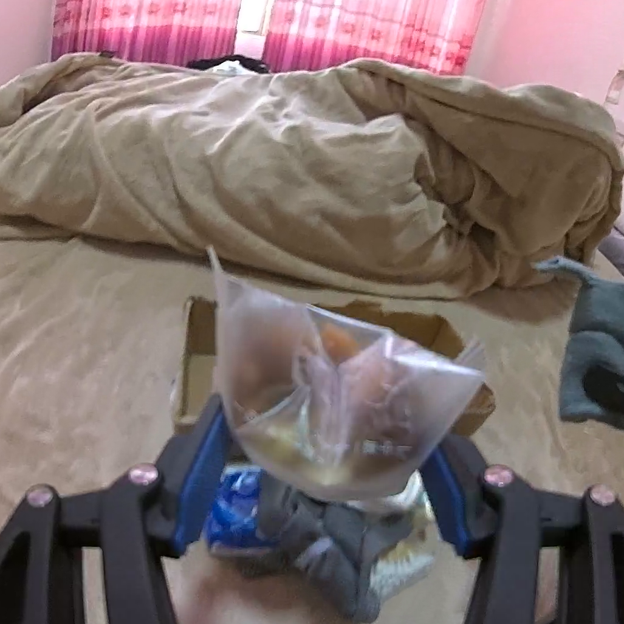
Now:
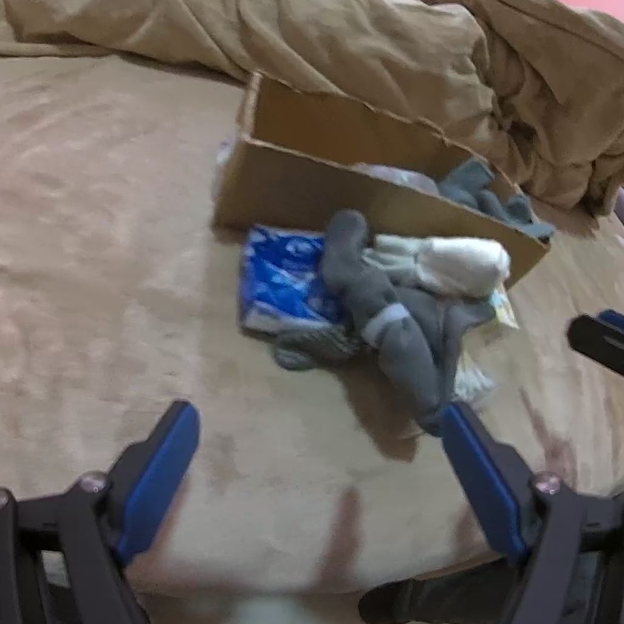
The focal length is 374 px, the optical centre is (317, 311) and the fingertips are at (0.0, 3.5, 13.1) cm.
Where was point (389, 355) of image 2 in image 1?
[316, 582]
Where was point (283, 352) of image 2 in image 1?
[244, 568]
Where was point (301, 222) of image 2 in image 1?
[245, 453]
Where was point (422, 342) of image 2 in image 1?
[344, 564]
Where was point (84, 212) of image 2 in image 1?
[72, 458]
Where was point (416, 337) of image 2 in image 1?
[338, 562]
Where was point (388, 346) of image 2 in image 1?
[314, 574]
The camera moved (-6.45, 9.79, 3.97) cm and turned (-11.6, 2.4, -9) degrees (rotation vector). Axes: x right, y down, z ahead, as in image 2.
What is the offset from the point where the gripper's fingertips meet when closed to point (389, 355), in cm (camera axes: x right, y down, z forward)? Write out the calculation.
In image 1: (316, 582)
Lens distortion: too large to triangulate
Depth by eye ≈ 16.6 cm
Right of the camera = (x - centre x) × depth / focal length = (389 - 317) × 16.6 / 374 = 3.2 cm
Down from the camera = (y - centre y) × depth / focal length = (355 - 311) × 16.6 / 374 = 2.0 cm
Offset = (right, down, depth) - fingertips = (3.2, 2.0, 16.6) - (0.0, 3.5, 13.1) = (3.2, -1.5, 3.5) cm
Would the fingertips close on that exact spot? no
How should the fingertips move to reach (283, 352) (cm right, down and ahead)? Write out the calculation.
In image 1: (244, 568)
Lens distortion: too large to triangulate
Depth by eye ≈ 19.5 cm
Right of the camera = (x - centre x) × depth / focal length = (283 - 317) × 19.5 / 374 = -1.8 cm
Down from the camera = (y - centre y) × depth / focal length = (352 - 311) × 19.5 / 374 = 2.1 cm
Offset = (right, down, depth) - fingertips = (-1.8, 2.1, 19.5) - (0.0, 3.5, 13.1) = (-1.8, -1.4, 6.4) cm
Would the fingertips close on that exact spot? no
